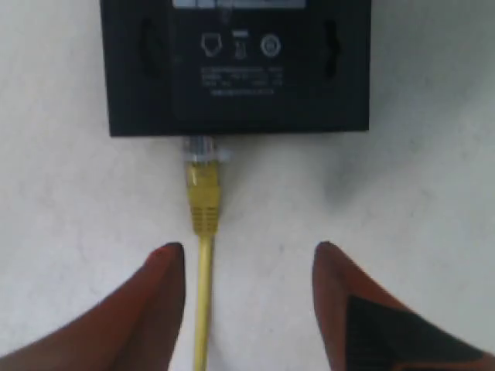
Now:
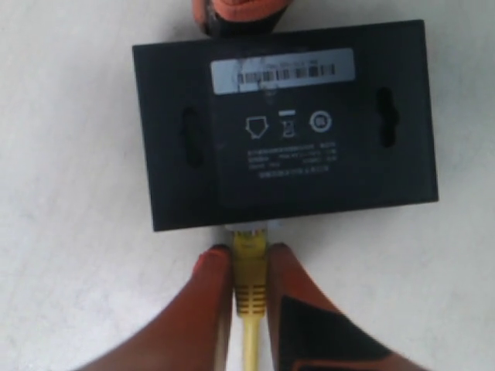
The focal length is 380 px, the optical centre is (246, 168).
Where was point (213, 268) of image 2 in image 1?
on the gripper
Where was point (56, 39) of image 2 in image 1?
out of view
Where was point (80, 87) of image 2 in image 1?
out of view
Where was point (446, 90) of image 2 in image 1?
[400, 20]
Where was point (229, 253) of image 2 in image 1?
on the gripper
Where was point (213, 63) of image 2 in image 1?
out of view
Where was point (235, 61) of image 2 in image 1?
out of view
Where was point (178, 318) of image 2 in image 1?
on the gripper
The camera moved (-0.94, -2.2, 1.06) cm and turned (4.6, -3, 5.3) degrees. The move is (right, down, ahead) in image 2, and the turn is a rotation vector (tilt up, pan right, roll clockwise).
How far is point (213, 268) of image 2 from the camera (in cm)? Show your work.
Match in image 1: it moves with the camera, so can't triangulate
Depth by eye ~ 9.6 cm
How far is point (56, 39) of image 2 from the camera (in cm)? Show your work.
Match in image 1: out of view, so can't triangulate
Depth by eye ~ 12.8 cm
